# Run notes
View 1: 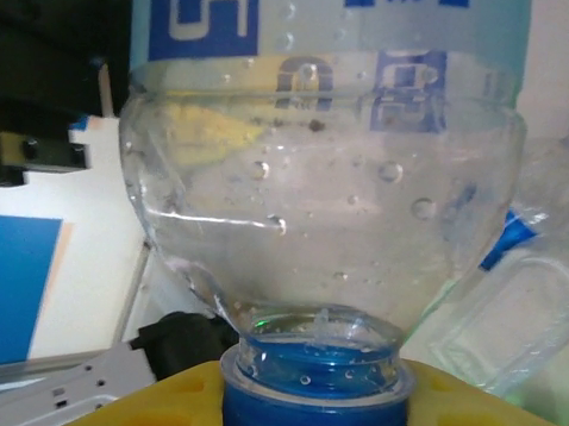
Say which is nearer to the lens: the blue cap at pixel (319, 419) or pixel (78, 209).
blue cap at pixel (319, 419)
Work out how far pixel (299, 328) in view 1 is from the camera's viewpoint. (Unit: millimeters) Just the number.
76
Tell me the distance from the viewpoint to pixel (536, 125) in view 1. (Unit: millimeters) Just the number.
324
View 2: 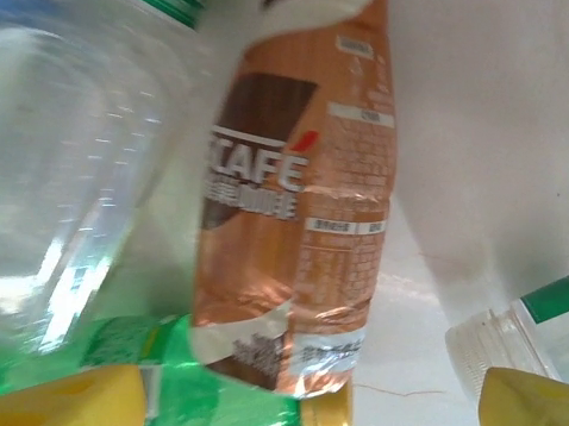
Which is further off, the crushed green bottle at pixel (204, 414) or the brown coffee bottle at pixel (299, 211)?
crushed green bottle
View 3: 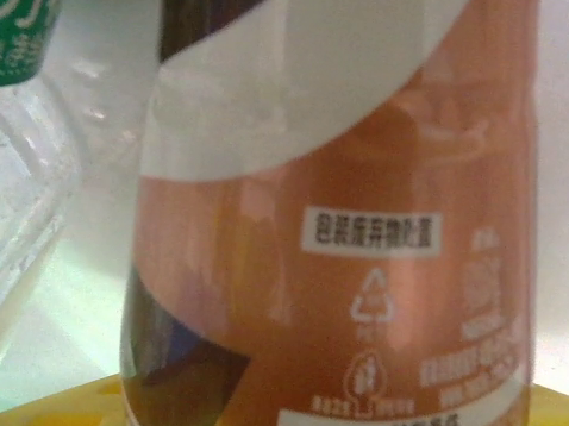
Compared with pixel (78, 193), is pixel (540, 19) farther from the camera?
No
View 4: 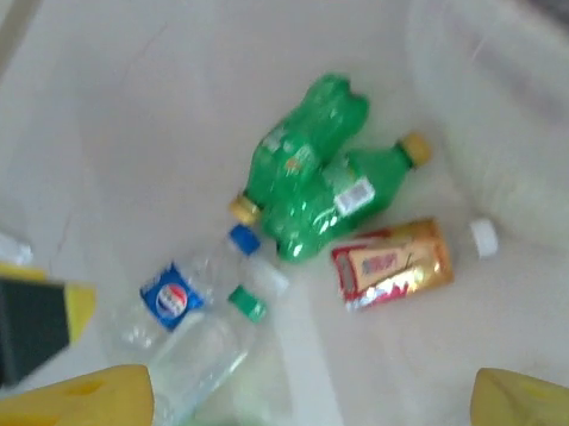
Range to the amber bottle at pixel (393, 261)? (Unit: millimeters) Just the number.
363
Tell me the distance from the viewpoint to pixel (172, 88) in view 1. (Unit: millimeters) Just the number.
79
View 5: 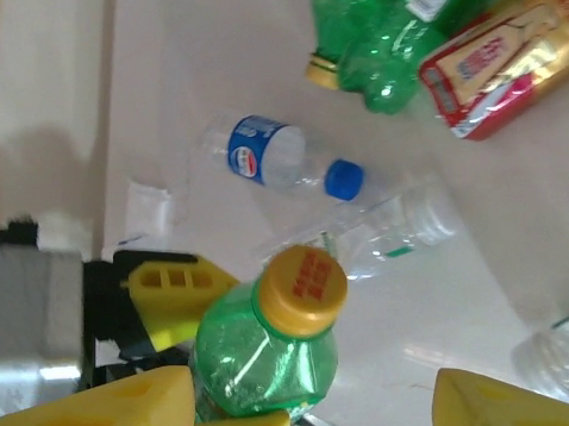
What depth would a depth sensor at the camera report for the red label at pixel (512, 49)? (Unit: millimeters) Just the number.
245
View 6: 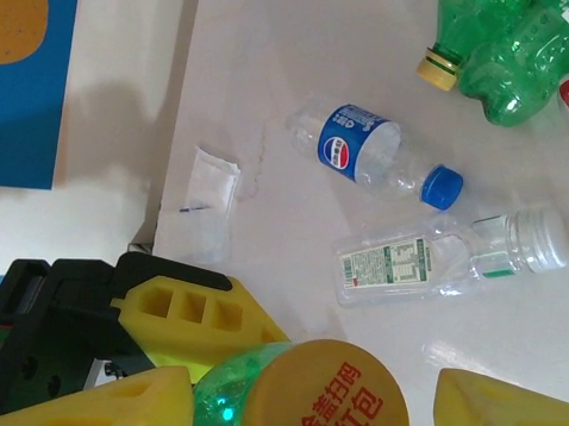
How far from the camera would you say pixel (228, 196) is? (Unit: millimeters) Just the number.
565
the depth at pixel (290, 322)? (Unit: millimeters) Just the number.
480
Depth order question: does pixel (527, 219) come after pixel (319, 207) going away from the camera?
No
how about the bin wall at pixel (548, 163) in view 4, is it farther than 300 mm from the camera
No
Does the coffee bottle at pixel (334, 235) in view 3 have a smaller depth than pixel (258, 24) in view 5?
Yes
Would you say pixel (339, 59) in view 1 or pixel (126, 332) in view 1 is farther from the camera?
pixel (126, 332) in view 1
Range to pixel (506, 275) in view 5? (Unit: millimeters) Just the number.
301
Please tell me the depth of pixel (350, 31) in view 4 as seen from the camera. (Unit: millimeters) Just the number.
490
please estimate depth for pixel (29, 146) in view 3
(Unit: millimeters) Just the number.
91
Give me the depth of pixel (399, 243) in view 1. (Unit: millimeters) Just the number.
73
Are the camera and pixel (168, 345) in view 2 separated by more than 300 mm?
No
